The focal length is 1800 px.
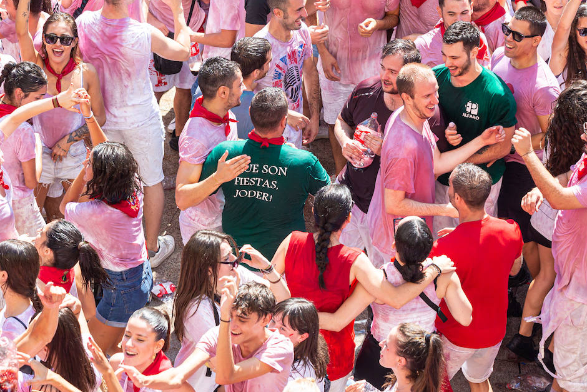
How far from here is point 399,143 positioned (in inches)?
399

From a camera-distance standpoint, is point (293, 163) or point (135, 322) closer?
point (135, 322)

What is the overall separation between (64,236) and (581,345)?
117 inches

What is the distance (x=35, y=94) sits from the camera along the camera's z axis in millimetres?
11098

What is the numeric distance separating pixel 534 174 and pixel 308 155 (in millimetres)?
1390

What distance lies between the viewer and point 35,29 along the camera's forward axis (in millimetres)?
12989

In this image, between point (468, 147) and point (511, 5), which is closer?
point (468, 147)

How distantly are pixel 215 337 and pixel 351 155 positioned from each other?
2.95 metres

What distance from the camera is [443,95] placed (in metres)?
11.0

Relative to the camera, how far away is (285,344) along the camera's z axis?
8053 millimetres

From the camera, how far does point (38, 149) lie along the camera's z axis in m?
11.1

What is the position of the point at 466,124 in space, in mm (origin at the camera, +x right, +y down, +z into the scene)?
(1049, -437, 10942)

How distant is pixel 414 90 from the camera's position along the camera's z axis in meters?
10.0

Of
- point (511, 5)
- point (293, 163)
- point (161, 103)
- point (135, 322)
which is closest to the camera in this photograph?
point (135, 322)

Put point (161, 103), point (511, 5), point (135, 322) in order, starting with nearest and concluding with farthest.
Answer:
point (135, 322)
point (511, 5)
point (161, 103)

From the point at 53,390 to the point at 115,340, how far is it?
9.26 feet

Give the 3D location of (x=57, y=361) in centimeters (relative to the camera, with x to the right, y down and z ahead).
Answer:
(-109, 76, 830)

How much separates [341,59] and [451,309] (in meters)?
4.70

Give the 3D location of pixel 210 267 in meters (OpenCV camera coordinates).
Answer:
(-0.42, 0.36, 8.99)

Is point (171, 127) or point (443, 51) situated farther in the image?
point (171, 127)

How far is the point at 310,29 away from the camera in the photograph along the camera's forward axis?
41.9ft

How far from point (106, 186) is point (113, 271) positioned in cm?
74

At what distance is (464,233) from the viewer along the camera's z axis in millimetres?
9488
